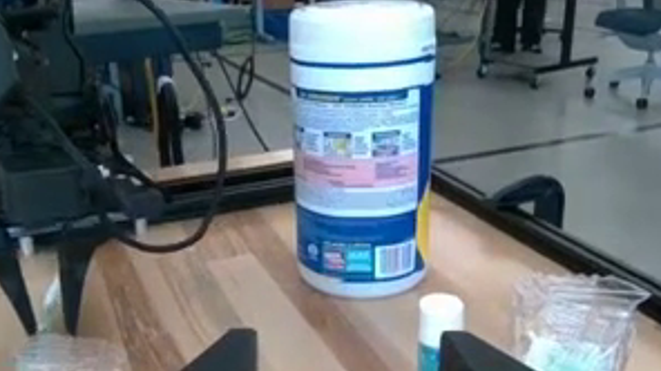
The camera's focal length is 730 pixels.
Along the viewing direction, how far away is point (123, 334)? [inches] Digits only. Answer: 20.4
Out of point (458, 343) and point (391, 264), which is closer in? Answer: point (458, 343)
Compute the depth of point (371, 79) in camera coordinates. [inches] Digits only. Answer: 20.0
